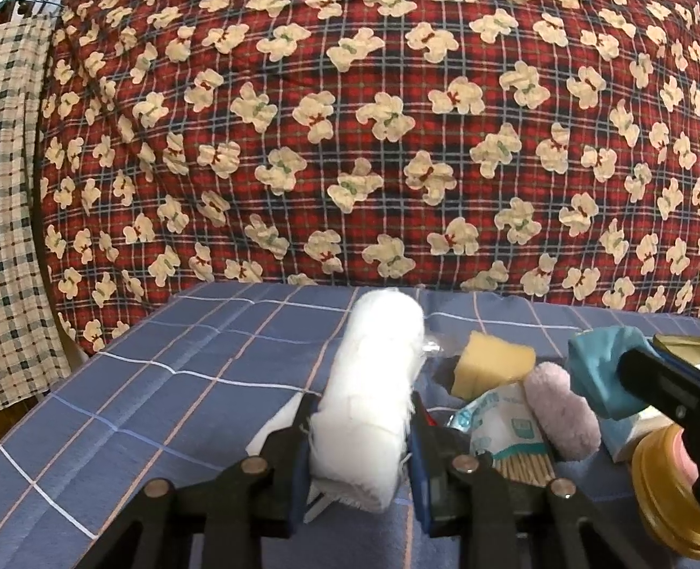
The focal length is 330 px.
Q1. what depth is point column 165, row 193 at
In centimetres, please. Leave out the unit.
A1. 51.3

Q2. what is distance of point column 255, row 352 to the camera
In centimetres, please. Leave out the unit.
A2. 32.1

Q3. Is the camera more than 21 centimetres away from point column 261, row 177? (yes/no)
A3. yes

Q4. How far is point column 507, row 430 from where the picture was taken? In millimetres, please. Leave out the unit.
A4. 162

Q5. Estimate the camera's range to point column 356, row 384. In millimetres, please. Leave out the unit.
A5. 98

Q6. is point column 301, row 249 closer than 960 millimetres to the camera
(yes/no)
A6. yes

